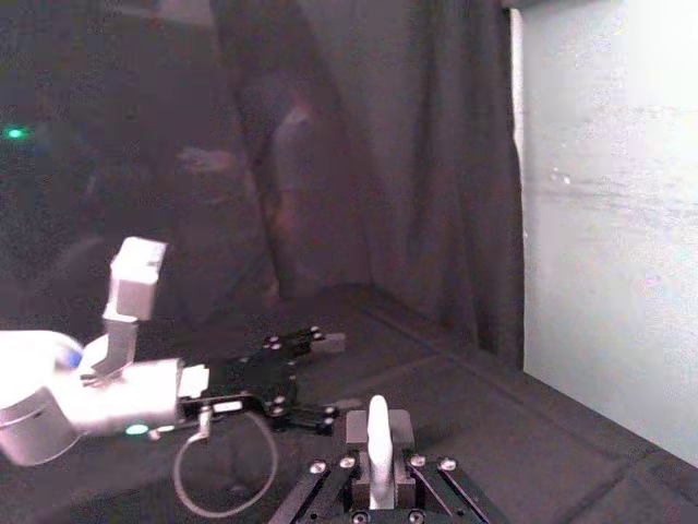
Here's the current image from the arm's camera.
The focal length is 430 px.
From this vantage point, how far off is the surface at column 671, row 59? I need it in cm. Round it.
57cm
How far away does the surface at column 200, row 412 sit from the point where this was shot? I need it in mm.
364mm
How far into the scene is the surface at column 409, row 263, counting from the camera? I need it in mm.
891mm
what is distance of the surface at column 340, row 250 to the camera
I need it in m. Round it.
0.88m
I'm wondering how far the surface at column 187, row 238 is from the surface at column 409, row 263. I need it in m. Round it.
0.44m
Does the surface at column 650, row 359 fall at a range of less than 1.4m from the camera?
Yes
